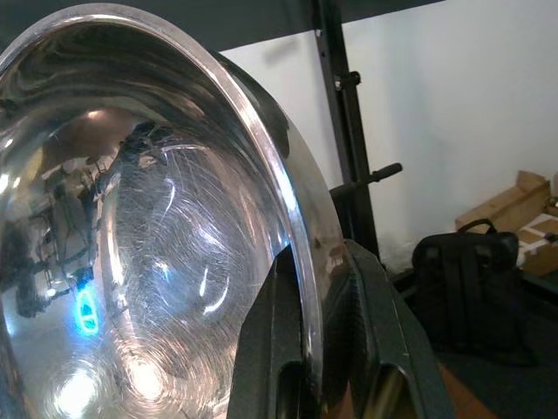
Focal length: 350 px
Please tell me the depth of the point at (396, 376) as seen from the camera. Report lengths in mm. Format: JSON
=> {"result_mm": 61}
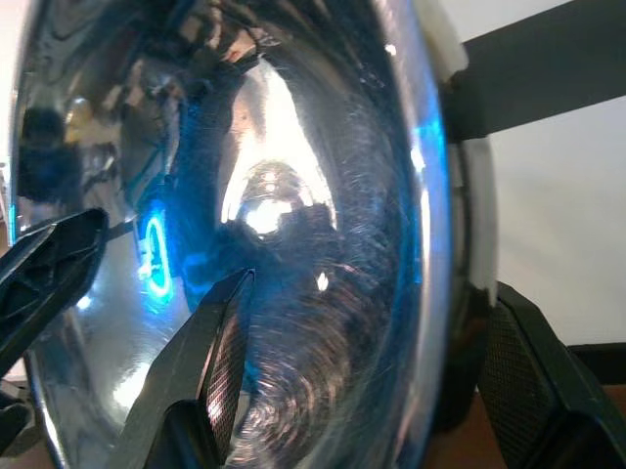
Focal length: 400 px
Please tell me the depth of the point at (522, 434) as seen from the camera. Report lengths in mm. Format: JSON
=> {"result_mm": 73}
